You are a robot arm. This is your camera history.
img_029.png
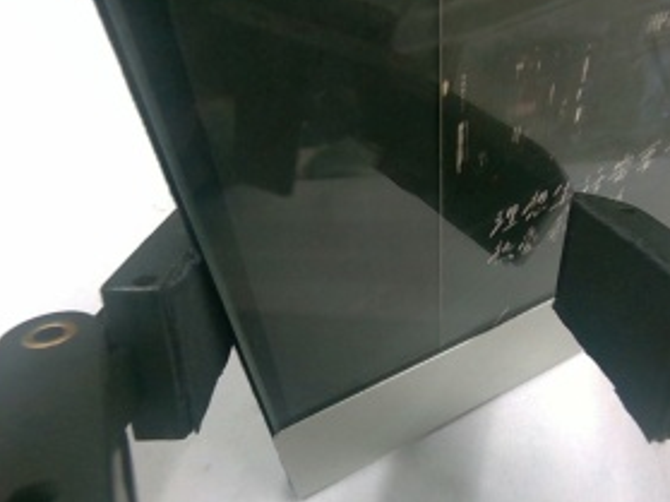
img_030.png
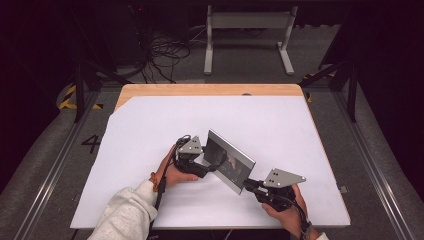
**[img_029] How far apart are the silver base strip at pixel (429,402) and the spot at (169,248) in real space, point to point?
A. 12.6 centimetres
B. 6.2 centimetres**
B

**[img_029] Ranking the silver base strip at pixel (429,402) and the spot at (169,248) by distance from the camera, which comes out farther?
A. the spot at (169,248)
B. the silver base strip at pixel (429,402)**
B

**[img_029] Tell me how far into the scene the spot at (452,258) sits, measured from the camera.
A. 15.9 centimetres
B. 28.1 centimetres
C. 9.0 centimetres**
C

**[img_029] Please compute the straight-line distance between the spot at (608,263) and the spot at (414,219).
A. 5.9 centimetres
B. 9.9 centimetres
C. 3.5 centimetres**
C

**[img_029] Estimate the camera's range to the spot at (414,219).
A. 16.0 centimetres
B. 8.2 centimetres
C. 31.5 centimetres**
B

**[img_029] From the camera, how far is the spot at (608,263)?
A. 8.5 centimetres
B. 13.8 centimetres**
A

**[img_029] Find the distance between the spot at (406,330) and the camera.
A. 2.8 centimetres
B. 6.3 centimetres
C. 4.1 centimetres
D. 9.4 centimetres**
D

